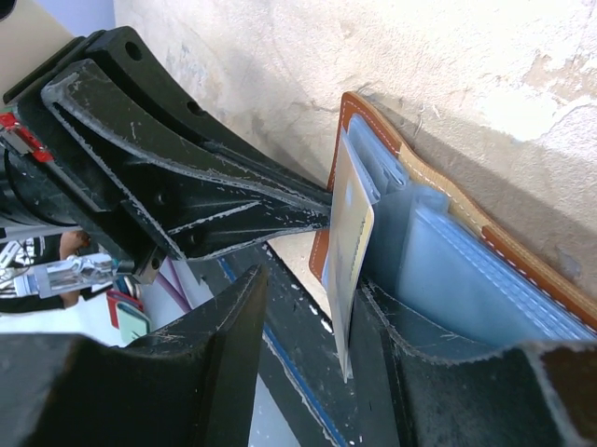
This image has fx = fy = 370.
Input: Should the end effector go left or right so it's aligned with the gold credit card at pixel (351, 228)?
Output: Right.
